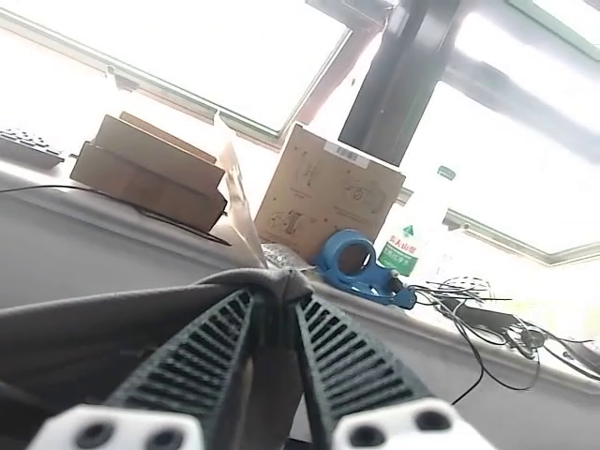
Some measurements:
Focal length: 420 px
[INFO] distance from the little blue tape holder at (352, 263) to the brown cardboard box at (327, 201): 12 centimeters
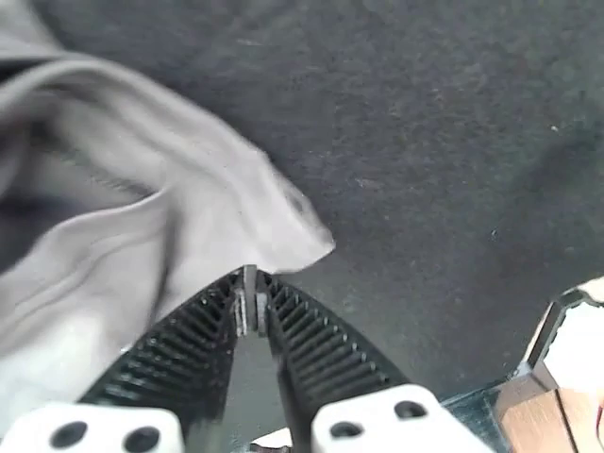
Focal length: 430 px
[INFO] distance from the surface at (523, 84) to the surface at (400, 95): 4 centimeters
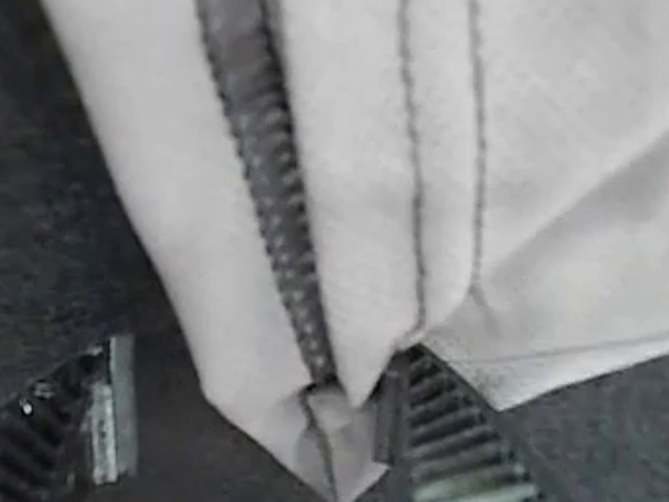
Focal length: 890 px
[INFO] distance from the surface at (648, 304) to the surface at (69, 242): 8 centimeters
